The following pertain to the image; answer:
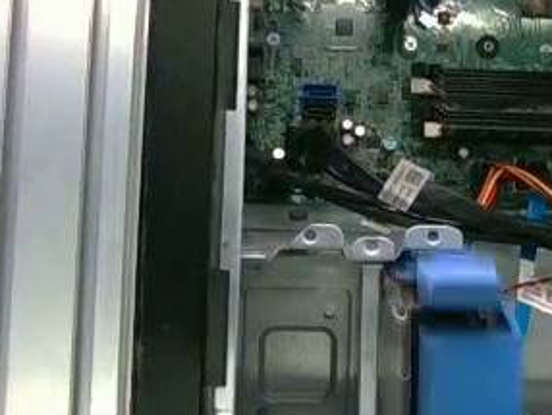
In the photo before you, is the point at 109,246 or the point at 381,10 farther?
the point at 109,246

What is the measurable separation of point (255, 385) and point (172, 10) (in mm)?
217

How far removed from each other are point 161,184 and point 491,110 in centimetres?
19.6

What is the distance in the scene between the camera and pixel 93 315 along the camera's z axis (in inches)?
15.42

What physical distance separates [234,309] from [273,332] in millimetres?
167

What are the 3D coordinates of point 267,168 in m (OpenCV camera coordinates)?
(-0.003, -0.018, 0.349)

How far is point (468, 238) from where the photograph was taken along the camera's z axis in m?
0.31

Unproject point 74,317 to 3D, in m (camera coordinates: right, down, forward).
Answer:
(-0.095, 0.052, 0.393)

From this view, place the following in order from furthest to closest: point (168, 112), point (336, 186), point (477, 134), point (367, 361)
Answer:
point (367, 361) → point (477, 134) → point (336, 186) → point (168, 112)

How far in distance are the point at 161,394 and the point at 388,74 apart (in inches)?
8.27

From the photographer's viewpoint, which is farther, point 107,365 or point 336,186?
point 107,365

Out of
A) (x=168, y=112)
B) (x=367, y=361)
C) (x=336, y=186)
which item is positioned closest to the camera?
(x=168, y=112)

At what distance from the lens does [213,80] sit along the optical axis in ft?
0.71

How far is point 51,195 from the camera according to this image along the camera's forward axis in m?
0.40

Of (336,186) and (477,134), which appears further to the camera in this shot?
(477,134)

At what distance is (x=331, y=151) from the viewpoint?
0.31 meters

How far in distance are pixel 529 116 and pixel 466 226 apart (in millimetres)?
83

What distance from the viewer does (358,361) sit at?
0.38 m

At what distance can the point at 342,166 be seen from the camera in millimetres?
308

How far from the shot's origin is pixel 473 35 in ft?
1.20

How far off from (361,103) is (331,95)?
1.6 centimetres

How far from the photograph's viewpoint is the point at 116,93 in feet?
1.30

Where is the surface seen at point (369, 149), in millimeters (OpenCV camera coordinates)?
(45, -28, 366)
